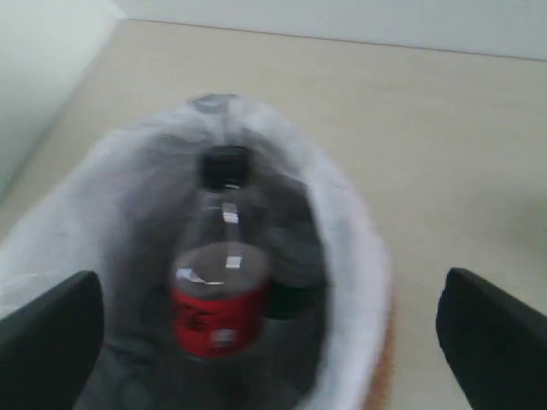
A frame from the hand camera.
Q: Can you measure pixel 286,70 to the bottle at 217,289?
A: Approximately 39 centimeters.
Q: Find out if pixel 94,240 is farther than 20 centimeters from the camera
(Y/N)
A: Y
Q: I want to know how far the bottle at 217,289 is from the camera.
A: Depth: 26 centimeters.
Q: Compute the depth difference, pixel 286,70 minus pixel 386,166.
A: Close to 12 centimeters.
Q: Depth reading at pixel 341,349?
A: 17 centimeters, roughly.
Q: depth of pixel 437,20
A: It's roughly 45 centimeters from the lens.
Q: distance camera pixel 532,360
A: About 8 centimeters from the camera.
Q: Tell me if pixel 416,45 is nearer to the camera than 30 centimeters. (Y/N)
A: N
